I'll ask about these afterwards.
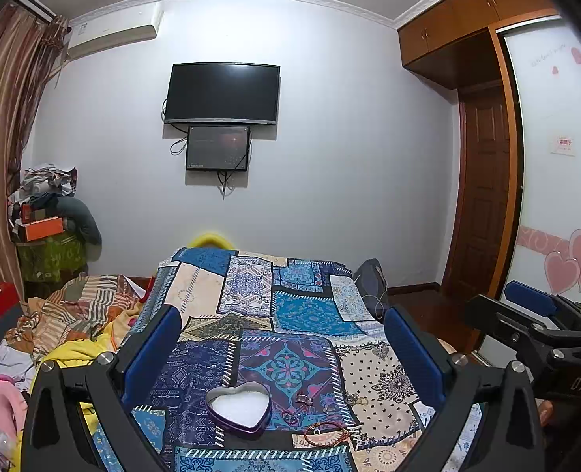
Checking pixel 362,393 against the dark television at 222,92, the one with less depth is pixel 362,393.
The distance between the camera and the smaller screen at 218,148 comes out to 1.39 m.
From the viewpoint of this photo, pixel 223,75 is 1.29 m away.
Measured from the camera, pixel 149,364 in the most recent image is 0.07 m away.
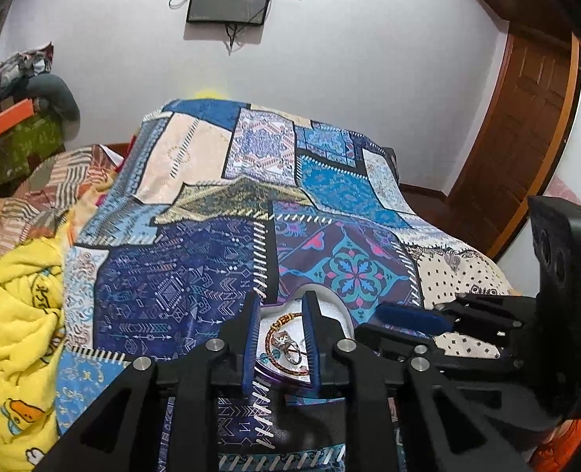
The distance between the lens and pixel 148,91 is 1.02 m.
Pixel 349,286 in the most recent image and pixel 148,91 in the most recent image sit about 1.44 m from each other.
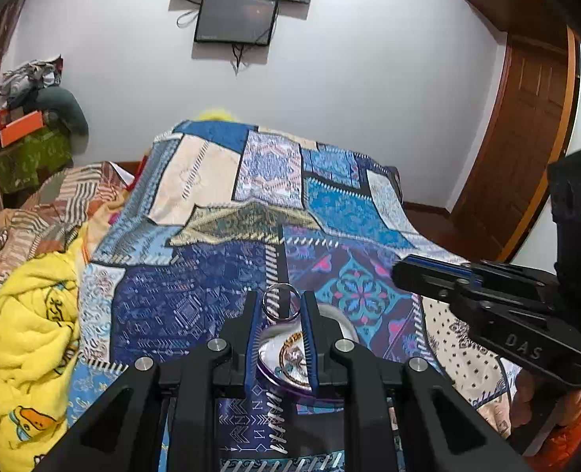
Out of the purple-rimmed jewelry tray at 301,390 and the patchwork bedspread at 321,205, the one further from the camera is the patchwork bedspread.
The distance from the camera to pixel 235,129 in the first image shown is 1.39 m.
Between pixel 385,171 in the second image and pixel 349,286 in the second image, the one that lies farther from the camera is pixel 385,171 in the second image.
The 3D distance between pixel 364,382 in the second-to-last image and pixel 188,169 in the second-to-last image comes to 0.50 m.
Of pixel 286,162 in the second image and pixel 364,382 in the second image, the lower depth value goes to pixel 364,382 in the second image.
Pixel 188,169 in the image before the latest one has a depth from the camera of 0.47 m.
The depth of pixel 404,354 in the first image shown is 0.09 m.
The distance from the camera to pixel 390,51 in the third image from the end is 1.52 m.
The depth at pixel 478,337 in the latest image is 0.08 m.
